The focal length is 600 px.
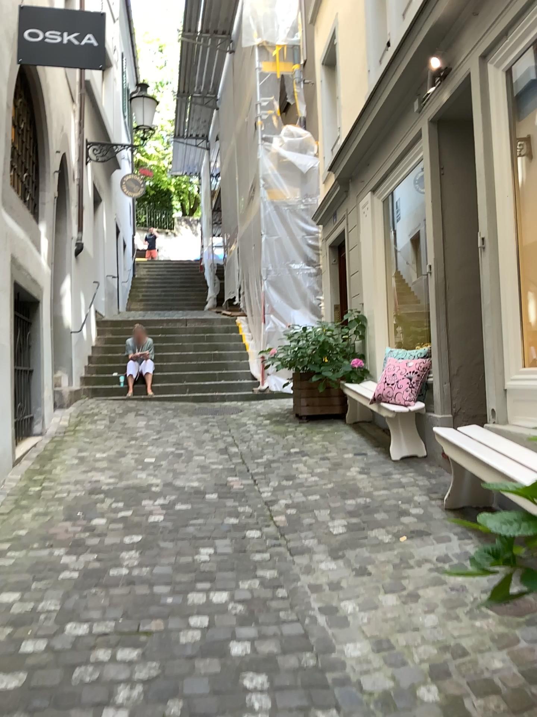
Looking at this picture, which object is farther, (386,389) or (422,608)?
(386,389)

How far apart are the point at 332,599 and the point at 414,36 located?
146 inches

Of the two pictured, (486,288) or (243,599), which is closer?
(243,599)

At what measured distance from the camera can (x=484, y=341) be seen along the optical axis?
3758 mm

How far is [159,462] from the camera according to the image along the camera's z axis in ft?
16.3

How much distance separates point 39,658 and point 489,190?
3324 mm

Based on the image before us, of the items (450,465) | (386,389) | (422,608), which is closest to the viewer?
(422,608)

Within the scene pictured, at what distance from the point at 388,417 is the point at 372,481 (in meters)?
0.73

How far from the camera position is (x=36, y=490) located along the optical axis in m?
4.18

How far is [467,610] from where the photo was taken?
2.44 metres

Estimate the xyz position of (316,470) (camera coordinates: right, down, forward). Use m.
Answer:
(0.36, 0.88, 4.61)

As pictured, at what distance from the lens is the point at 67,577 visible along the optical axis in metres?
2.81

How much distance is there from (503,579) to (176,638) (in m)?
1.30

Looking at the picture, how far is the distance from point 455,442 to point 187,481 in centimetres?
200

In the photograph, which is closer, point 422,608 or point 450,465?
point 422,608

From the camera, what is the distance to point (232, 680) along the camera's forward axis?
2039 mm

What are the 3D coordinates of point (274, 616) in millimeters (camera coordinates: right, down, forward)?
(19, 1077, 2480)

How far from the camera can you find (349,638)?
2.30 meters

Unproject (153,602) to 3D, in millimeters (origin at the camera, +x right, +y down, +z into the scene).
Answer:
(-498, 1056, 2568)

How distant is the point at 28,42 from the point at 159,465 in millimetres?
3165

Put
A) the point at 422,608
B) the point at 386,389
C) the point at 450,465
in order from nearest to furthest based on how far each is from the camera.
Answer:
the point at 422,608
the point at 450,465
the point at 386,389

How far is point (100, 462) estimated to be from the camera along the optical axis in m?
4.97

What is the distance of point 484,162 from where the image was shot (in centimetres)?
363
